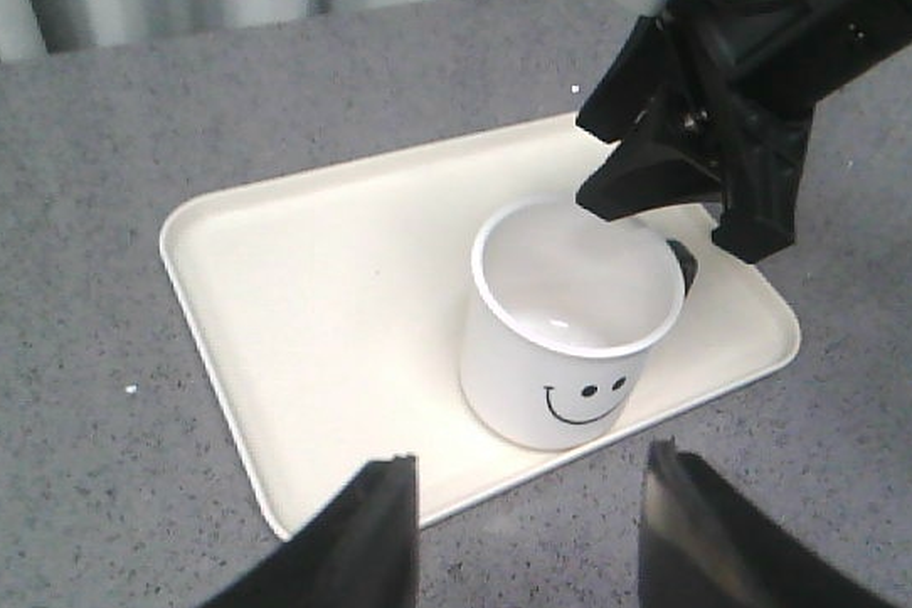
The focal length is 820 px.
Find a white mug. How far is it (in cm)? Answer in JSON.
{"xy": [576, 293], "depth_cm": 42.3}
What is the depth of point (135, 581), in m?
0.33
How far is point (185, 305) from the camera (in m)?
0.40
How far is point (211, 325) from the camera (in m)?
0.41
